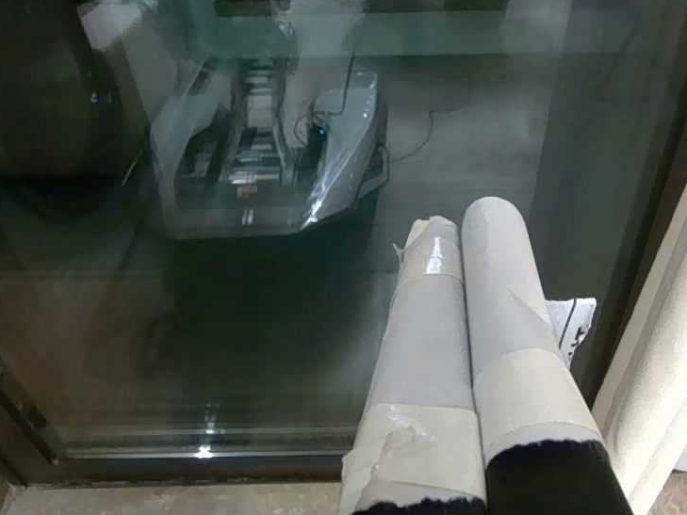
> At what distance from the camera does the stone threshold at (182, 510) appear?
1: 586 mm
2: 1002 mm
2
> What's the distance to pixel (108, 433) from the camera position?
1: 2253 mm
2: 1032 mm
2
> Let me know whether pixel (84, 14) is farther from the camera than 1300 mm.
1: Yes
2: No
2
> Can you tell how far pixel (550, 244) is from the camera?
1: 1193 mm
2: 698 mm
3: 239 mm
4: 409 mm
2
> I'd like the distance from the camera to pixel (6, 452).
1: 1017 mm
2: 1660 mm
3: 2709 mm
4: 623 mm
1
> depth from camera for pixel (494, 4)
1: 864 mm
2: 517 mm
2
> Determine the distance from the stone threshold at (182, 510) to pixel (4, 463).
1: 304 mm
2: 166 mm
1
